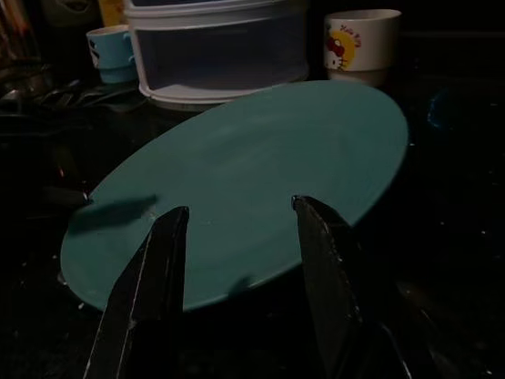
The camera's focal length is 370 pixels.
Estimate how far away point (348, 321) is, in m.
0.07
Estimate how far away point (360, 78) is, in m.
0.43
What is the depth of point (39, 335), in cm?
18.2
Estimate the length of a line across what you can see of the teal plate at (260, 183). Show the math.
True size ≈ 20.0 cm
Edge pixels: (66, 281), (401, 113)
Apparent size = √((401 − 66)² + (281 − 113)²) = 375 px
